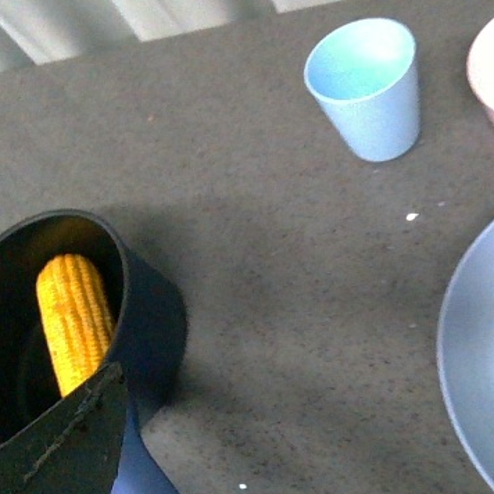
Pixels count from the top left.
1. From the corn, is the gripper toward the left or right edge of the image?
right
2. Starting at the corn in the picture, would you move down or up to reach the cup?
up
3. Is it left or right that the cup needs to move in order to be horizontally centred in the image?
left
